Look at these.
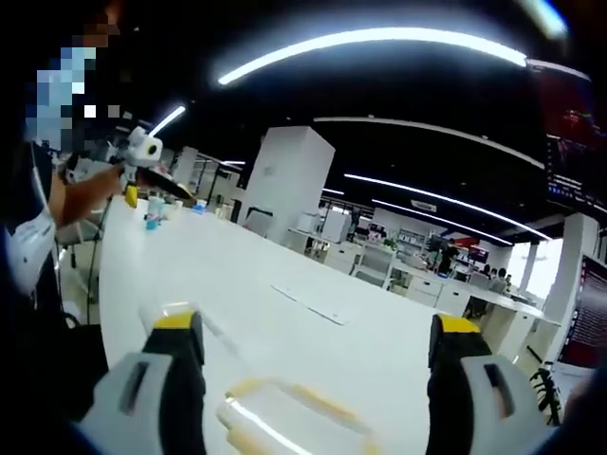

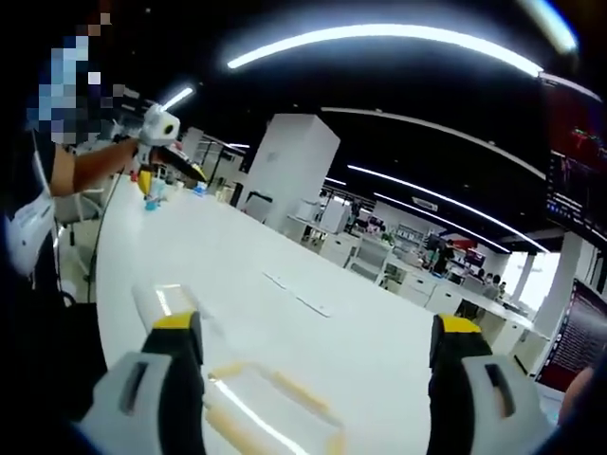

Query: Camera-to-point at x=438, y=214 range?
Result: 5.21 meters
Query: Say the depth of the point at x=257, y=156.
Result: 3.66 meters
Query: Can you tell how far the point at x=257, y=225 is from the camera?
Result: 1.49 meters
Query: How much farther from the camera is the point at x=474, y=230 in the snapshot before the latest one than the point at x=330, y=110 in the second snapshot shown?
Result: 2.09 meters
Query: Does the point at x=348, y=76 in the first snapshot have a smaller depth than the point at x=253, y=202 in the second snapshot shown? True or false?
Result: true
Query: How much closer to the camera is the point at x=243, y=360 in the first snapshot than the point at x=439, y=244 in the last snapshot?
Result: 4.81 meters
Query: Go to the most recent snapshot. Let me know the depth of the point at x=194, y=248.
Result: 0.65 meters
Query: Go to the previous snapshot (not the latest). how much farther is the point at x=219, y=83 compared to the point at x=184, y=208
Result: 0.68 meters
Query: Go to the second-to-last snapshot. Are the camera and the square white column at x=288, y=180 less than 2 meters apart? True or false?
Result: false
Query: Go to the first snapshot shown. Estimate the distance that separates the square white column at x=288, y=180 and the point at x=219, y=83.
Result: 2.21 meters
